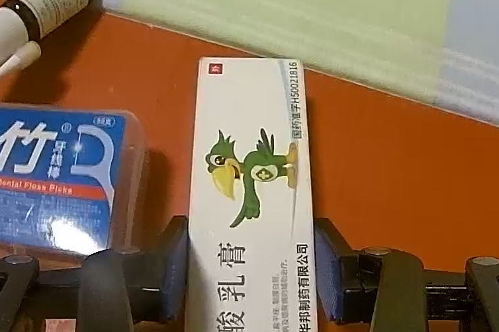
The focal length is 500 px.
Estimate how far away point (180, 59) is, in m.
0.213
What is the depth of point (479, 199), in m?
0.185
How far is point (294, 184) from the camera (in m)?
0.140
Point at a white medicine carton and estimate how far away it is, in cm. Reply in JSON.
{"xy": [250, 296], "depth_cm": 12.4}
